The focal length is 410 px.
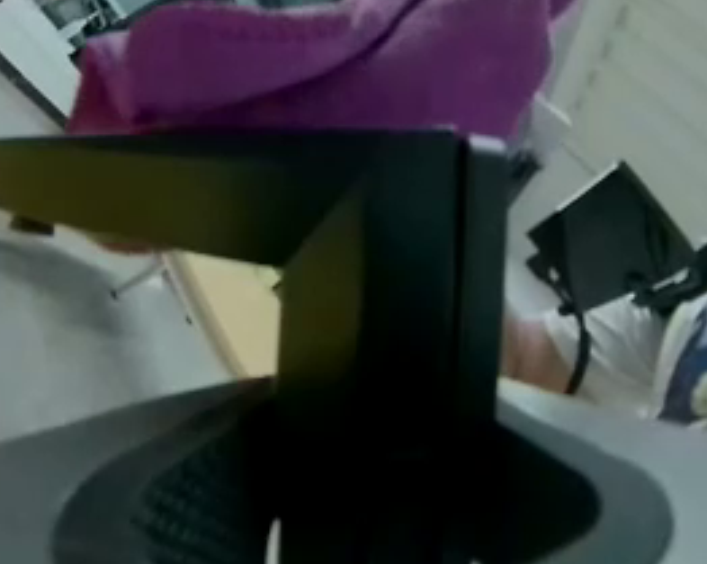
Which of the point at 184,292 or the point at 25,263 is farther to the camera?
the point at 25,263

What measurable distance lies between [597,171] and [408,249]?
2.814m

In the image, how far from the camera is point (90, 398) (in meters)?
1.340

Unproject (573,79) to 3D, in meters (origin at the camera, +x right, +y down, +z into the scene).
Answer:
(1.161, -1.002, 1.782)

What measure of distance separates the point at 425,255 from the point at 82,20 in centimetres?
306.6

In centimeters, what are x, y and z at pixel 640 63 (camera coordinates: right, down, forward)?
(140.4, -97.9, 152.6)

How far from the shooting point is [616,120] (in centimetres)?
190.9

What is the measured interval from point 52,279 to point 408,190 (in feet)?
6.172

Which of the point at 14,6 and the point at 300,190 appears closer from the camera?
the point at 300,190

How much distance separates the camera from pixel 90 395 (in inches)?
52.96

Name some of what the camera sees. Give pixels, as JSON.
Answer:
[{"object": "cloth", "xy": [346, 36]}]

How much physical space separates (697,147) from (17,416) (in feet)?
9.488

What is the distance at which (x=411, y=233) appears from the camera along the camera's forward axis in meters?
0.077

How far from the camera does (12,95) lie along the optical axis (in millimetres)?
1728

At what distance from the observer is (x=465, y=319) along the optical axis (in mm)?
80

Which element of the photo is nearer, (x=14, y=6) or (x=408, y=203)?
(x=408, y=203)

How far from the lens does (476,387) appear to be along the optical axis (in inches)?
3.28

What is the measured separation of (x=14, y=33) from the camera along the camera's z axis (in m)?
1.567
